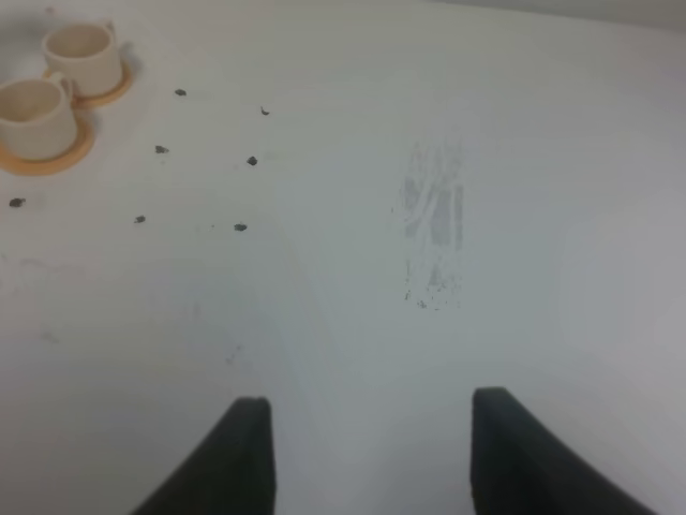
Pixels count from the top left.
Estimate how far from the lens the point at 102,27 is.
52.2cm

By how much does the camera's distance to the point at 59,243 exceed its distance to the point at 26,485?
10.0cm

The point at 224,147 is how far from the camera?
50.5cm

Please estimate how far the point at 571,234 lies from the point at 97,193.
33.8cm

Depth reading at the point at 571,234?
46.6cm

